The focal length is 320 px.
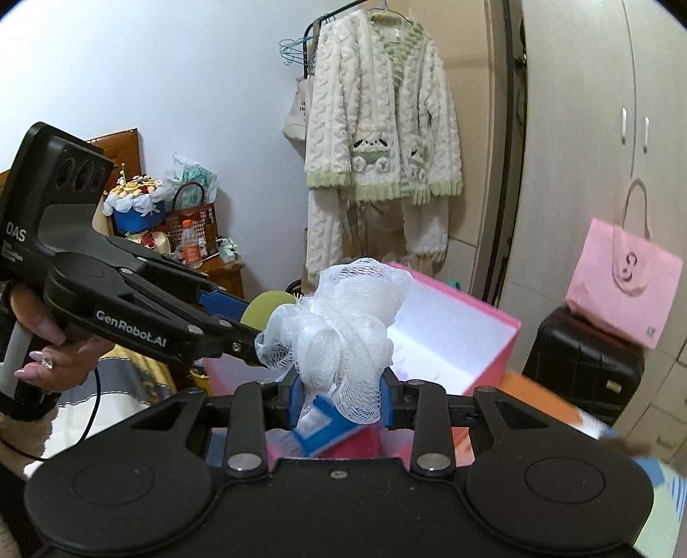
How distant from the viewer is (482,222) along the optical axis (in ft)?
3.571

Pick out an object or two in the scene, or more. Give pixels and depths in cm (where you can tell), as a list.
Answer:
- white mesh bath pouf [339,326]
- hanging fleece robe [382,142]: 85.6 cm

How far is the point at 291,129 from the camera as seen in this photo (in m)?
1.283

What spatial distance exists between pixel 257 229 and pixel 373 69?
927mm

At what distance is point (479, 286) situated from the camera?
1225 millimetres

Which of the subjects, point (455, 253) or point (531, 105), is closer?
point (531, 105)

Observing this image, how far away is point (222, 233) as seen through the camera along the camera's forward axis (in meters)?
1.381

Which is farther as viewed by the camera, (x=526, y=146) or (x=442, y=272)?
(x=442, y=272)

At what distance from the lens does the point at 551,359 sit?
712mm

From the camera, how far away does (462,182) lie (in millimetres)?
998

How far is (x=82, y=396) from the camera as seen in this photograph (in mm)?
591

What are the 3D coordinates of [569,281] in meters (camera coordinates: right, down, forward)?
(0.709, -0.053, 0.795)

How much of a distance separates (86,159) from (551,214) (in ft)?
3.392

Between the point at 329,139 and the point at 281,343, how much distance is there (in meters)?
0.800

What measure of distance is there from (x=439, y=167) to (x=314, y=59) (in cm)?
77.4

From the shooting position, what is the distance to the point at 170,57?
0.888 m

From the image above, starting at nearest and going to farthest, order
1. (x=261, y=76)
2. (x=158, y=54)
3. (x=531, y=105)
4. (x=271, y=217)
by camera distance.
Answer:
(x=531, y=105) → (x=158, y=54) → (x=261, y=76) → (x=271, y=217)

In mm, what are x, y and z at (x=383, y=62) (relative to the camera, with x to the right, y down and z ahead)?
(136, -703, 759)
